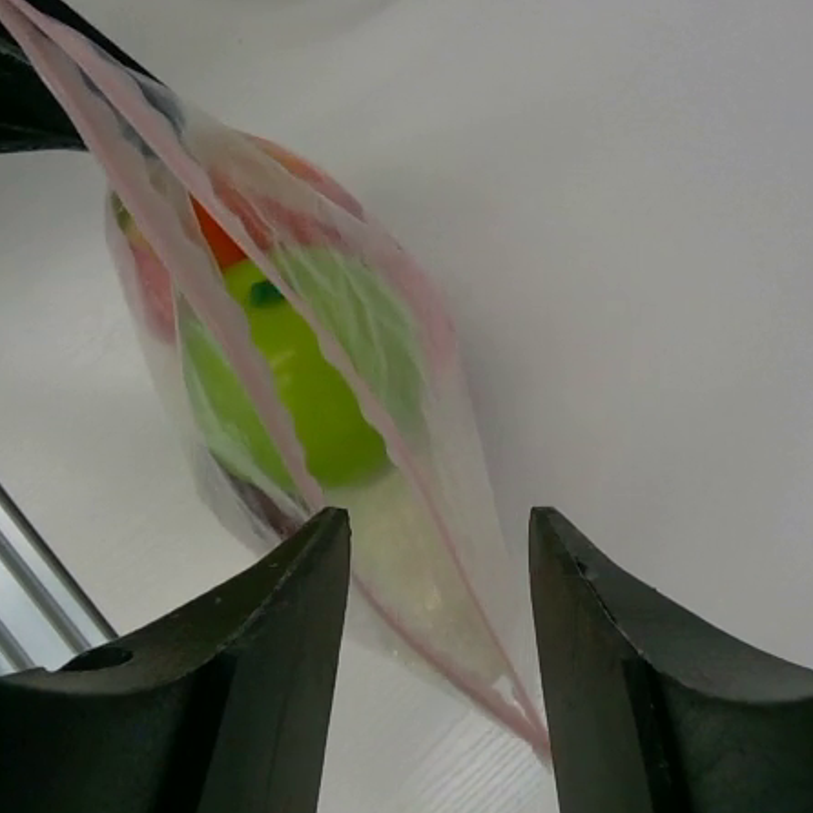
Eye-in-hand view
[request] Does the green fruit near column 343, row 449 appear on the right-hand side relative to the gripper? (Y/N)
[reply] N
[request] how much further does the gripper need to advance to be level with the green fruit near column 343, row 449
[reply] 5.8cm
